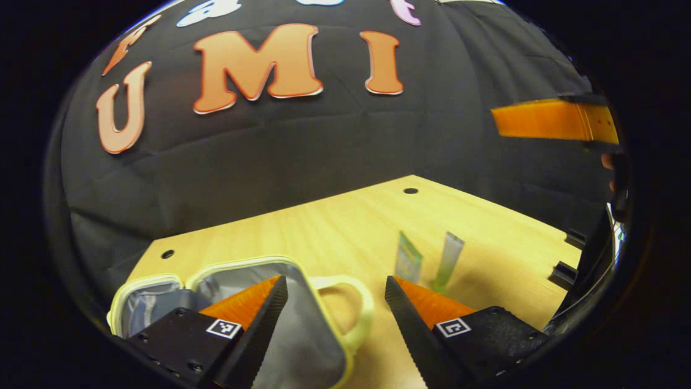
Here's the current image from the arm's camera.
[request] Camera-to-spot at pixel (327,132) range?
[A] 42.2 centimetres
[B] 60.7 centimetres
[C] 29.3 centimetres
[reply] [B]
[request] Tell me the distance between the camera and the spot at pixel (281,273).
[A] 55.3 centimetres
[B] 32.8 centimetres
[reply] [B]
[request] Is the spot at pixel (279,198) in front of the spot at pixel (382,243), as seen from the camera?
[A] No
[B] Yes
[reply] [A]
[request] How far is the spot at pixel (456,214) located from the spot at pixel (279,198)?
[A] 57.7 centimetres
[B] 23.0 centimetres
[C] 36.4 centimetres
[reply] [A]
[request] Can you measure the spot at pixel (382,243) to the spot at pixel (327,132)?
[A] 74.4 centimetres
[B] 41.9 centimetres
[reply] [B]
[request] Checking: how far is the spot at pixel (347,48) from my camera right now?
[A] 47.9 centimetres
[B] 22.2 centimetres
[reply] [A]
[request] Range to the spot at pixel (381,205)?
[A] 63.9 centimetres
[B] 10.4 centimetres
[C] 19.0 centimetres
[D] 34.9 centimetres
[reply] [A]
